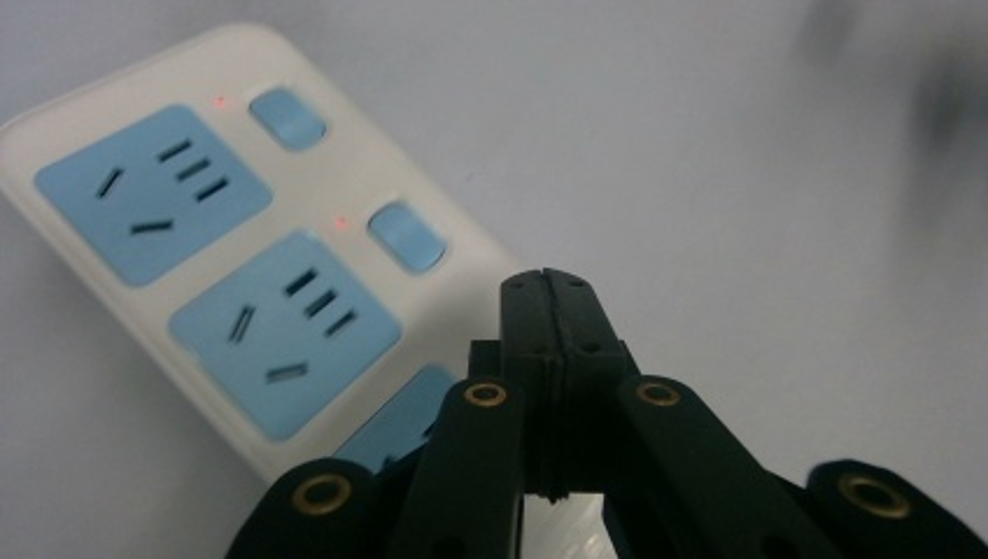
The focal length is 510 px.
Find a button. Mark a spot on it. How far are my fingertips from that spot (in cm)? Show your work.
Where the fingertips would meet: pixel (540, 308), depth ≈ 11.2 cm
Button: pixel (292, 122), depth ≈ 12.3 cm
Ahead = object depth - fingertip depth = 12.3 - 11.2 = 1.1 cm
Right of the fingertips ≈ -6.0 cm
Down from the fingertips ≈ -4.5 cm
Total distance = sqrt(ahead^2 + right^2 + down^2) = sqrt(1.1^2 + (-6.0)^2 + (-4.5)^2) = 7.6 cm
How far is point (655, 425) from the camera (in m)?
0.07
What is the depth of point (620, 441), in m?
0.07
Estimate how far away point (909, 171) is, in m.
0.22
